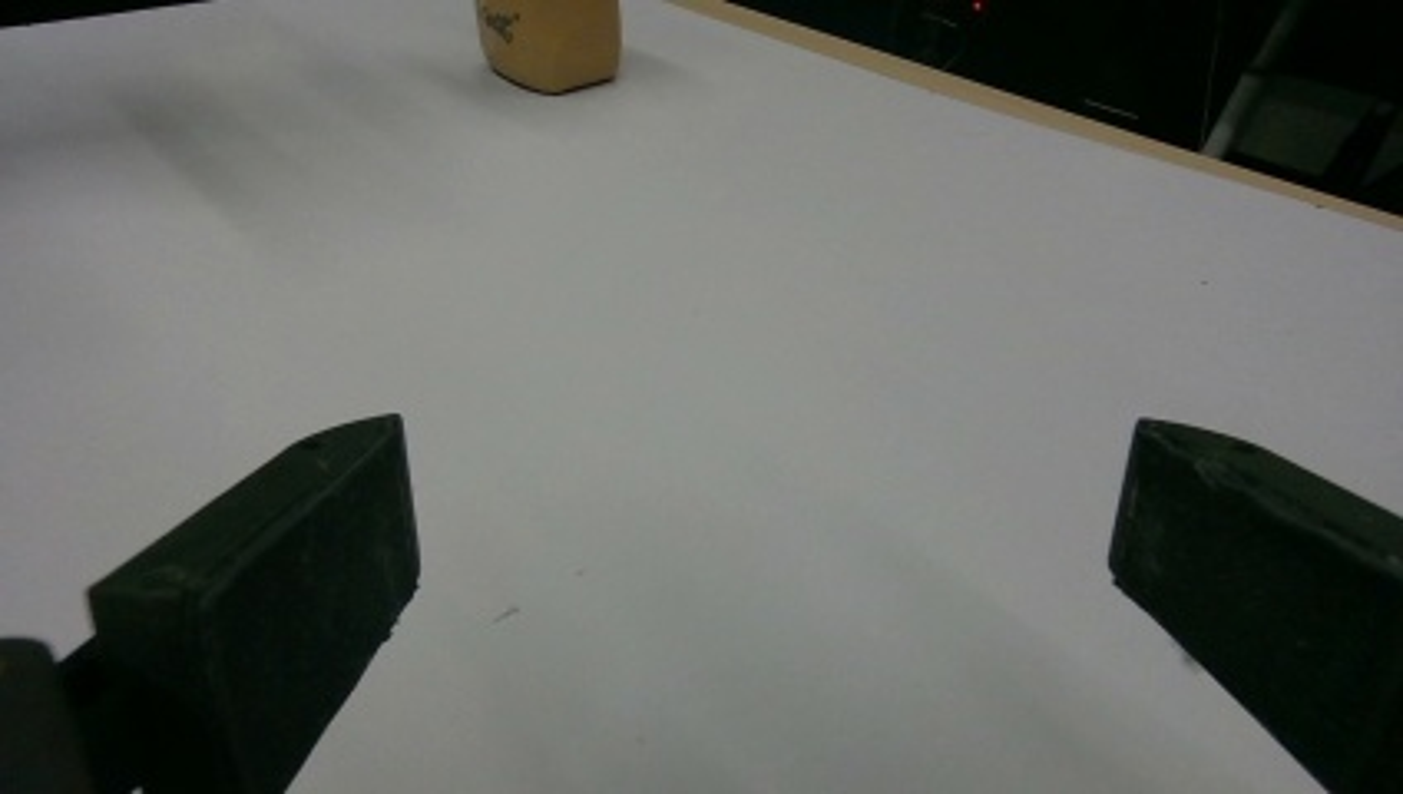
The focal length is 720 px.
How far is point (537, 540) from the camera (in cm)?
17.8
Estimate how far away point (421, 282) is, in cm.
26.2
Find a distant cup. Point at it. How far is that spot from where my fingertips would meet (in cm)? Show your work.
Where the fingertips would meet: at (757, 438), depth ≈ 11.2 cm
Distant cup: at (554, 41), depth ≈ 37.7 cm
Ahead = object depth − fingertip depth = 37.7 − 11.2 = 26.5 cm
Right of the fingertips ≈ -8.6 cm
Down from the fingertips ≈ -19.3 cm
Total distance = √(ahead² + right² + down²) = √(26.5² + (-8.6)² + (-19.3)²) = 33.9 cm
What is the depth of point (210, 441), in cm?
19.8
